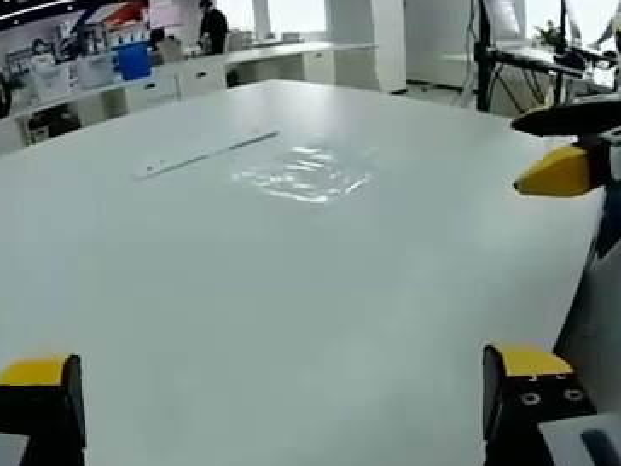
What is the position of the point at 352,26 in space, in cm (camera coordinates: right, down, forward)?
(60.7, -271.5, 424.7)

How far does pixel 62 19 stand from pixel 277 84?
603.6 cm

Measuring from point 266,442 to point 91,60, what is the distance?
8.724ft

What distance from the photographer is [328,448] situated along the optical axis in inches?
7.32

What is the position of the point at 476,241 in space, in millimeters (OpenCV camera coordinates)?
(174, 13, 352)

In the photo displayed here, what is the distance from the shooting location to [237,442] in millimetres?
189

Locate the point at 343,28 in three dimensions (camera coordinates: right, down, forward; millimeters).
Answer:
(503, -2759, 4365)

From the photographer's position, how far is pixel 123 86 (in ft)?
6.626

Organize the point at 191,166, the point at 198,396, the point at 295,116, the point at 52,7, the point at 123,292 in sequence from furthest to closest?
1. the point at 52,7
2. the point at 295,116
3. the point at 191,166
4. the point at 123,292
5. the point at 198,396

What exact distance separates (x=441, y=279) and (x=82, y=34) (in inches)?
234.96

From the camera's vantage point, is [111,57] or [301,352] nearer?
[301,352]

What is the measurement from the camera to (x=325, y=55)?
3.185 metres

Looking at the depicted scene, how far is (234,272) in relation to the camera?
33.5cm

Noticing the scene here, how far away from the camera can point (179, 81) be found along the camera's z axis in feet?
7.478

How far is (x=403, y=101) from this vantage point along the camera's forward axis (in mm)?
912

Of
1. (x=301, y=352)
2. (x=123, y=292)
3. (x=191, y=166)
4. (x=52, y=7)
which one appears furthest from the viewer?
(x=52, y=7)

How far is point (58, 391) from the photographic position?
73 millimetres

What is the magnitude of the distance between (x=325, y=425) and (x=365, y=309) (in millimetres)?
108

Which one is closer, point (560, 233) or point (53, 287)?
point (53, 287)

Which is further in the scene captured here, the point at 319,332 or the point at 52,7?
the point at 52,7

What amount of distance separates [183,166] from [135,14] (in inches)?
261.87

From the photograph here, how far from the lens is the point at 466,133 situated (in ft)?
2.158

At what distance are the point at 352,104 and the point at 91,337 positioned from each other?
0.823 metres
